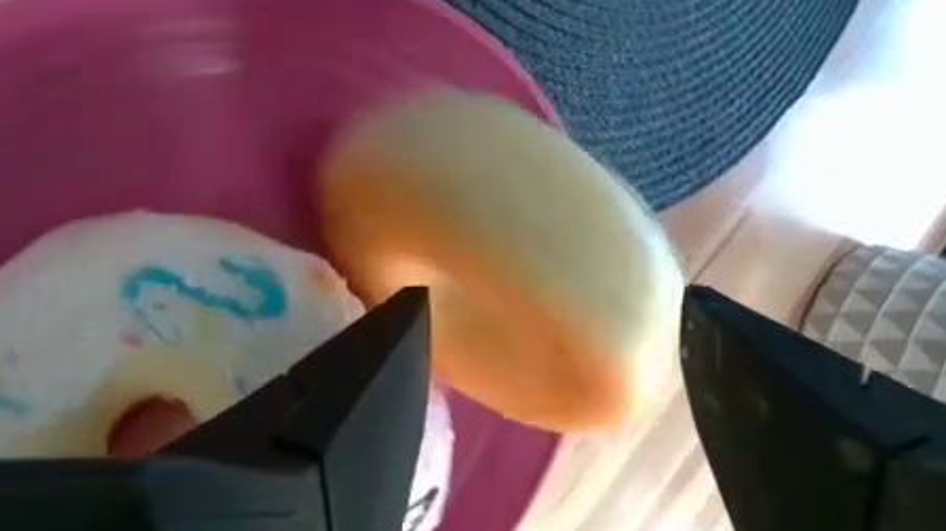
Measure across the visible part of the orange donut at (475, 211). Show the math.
True size ≈ 7.6 cm
Edges: (369, 117), (647, 395)
Size in the image = √((647 - 369)² + (395 - 117)²) = 393 px
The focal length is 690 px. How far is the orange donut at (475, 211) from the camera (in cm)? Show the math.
Distance from the camera = focal length × true size / size in the image = 690 × 7.6 / 393 = 13.3 cm
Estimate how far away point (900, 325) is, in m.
0.34
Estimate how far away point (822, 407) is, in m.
0.07
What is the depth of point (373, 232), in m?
0.14
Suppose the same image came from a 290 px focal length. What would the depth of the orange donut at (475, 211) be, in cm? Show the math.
Distance from the camera = focal length × true size / size in the image = 290 × 7.6 / 393 = 5.6 cm
